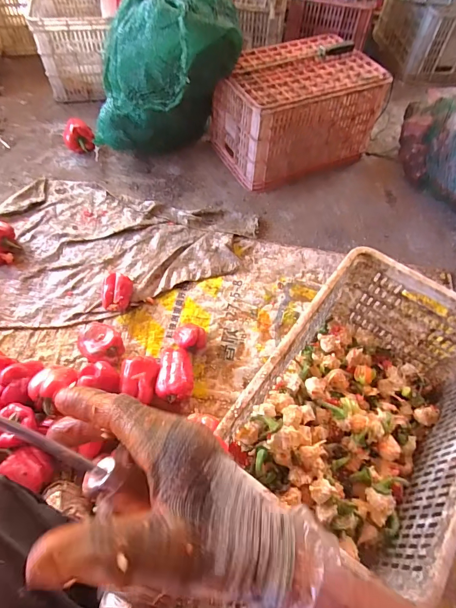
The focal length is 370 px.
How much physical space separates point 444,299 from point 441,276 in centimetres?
44.8

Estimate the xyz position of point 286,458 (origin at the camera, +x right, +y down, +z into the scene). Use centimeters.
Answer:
(10.3, 27.4, 66.2)

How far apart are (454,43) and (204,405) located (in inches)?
77.48

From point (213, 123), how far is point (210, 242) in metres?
0.529

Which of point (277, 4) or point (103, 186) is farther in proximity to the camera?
point (277, 4)

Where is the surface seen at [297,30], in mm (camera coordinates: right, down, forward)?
(310, -1222, 1664)

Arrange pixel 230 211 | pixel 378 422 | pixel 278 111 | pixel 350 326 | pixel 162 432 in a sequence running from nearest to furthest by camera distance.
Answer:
pixel 162 432 → pixel 378 422 → pixel 350 326 → pixel 278 111 → pixel 230 211

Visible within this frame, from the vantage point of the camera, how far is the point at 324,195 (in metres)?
1.283

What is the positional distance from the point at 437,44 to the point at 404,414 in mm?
1763

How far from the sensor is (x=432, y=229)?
1187 mm

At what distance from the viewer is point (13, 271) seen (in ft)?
3.460

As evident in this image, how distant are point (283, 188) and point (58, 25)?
3.348ft

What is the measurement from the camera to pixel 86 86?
1.528m

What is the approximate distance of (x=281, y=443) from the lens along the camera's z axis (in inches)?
25.09

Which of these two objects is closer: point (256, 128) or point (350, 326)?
point (350, 326)

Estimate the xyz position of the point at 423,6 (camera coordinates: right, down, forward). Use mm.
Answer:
(845, -1285, 1610)

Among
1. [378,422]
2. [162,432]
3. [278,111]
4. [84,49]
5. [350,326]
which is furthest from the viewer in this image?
[84,49]

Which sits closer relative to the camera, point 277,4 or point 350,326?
point 350,326

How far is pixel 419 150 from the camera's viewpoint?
1254mm

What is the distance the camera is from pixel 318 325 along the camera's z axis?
3.086 ft

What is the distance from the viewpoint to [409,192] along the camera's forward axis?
1.322 metres

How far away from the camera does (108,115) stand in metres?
1.213

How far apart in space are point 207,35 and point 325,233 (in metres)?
0.648
